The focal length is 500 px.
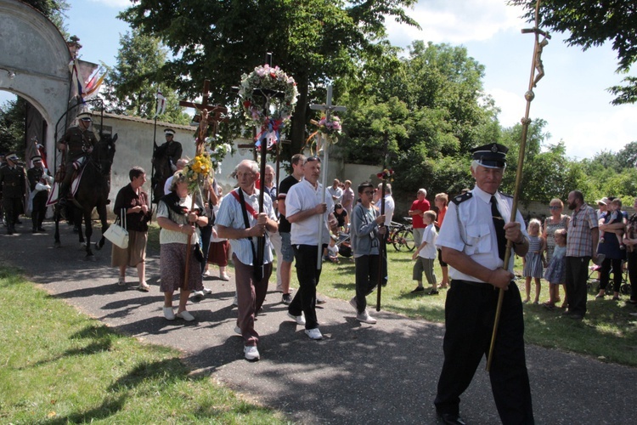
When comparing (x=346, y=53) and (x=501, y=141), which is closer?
(x=346, y=53)

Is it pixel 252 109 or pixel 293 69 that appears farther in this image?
pixel 293 69

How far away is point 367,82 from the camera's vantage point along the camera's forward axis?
62.0 ft

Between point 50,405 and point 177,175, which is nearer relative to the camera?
point 50,405

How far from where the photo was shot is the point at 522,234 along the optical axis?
12.6ft

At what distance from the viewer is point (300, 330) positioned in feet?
21.6

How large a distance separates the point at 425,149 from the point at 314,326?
2605 centimetres

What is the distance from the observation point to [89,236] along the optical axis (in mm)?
10656

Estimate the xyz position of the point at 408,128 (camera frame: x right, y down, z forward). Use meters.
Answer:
(5.80, -5.42, 32.38)

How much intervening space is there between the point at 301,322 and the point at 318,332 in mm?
616

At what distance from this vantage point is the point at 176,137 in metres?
21.1

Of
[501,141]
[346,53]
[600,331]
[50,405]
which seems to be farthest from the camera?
[501,141]

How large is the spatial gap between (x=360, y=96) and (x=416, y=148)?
11279 mm

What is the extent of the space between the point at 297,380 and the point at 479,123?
3676 centimetres

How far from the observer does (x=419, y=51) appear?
45625 millimetres

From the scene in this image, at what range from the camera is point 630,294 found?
33.4ft

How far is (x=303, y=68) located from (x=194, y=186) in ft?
35.6

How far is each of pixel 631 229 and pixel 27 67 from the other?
1820 cm

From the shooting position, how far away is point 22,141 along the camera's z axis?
32.6 metres

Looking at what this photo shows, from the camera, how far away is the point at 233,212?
18.3ft

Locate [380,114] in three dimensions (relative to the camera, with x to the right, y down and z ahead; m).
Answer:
(3.89, -6.19, 31.58)

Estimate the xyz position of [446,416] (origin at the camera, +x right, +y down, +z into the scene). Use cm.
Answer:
(102, 162, 399)

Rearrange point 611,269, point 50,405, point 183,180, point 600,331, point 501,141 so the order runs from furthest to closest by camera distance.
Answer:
1. point 501,141
2. point 611,269
3. point 600,331
4. point 183,180
5. point 50,405
